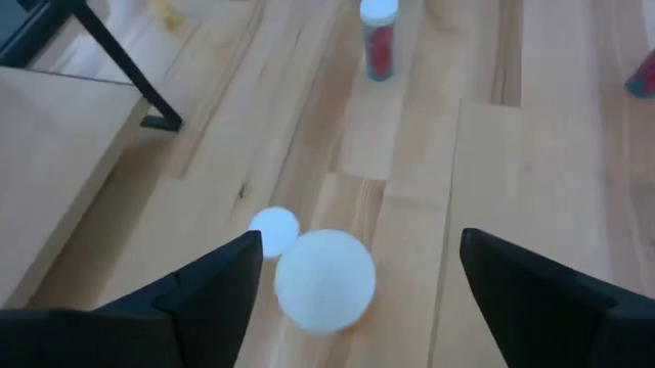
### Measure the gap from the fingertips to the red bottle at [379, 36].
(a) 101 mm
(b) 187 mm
b

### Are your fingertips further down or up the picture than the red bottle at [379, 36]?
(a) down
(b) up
a

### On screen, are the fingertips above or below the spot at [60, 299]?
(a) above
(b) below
a

